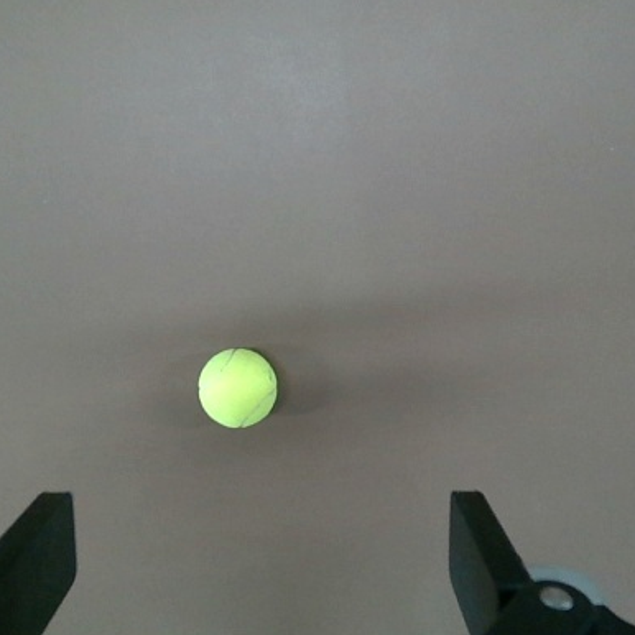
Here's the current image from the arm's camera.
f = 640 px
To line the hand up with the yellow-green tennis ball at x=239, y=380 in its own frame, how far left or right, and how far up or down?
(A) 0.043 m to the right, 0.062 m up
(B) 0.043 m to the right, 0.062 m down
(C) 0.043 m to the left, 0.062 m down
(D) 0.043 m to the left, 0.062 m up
(C) 0.043 m to the left, 0.062 m down
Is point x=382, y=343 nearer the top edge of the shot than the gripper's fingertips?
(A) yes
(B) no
(A) yes
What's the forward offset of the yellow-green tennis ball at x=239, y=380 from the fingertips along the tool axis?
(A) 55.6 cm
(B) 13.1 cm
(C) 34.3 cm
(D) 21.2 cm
(C) 34.3 cm
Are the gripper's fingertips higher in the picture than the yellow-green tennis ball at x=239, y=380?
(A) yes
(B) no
(B) no
